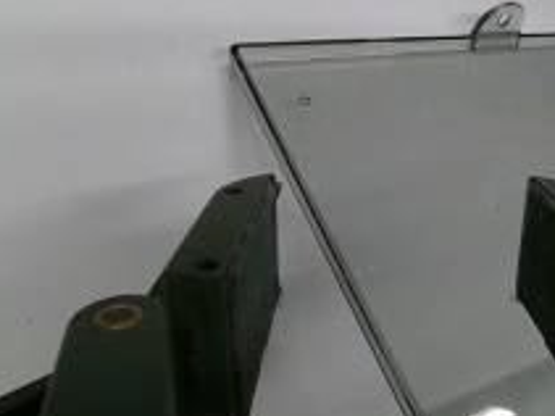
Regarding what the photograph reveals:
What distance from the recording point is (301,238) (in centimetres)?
13.8

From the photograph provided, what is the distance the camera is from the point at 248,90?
0.474 ft

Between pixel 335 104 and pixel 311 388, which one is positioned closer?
pixel 311 388

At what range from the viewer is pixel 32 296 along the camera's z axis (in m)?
0.118

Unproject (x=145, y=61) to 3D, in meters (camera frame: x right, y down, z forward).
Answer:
(-0.030, -0.034, 0.142)

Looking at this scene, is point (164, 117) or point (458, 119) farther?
point (458, 119)

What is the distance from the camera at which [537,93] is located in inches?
7.12

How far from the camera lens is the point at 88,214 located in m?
0.126

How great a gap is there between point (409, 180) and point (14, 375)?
0.101 meters

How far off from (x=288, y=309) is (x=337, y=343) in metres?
0.014

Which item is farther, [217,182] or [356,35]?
[356,35]

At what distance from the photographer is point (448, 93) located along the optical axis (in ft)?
0.551

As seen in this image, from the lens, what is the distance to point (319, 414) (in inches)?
4.92

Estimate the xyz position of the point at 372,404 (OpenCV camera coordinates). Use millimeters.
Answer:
(22, 45, 129)

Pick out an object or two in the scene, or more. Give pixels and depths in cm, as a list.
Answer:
- lid [437, 132]: 16.2 cm

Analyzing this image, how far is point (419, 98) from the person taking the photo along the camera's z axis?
6.45 inches

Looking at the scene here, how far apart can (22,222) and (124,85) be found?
0.126 ft

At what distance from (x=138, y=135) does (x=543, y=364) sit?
0.390 ft
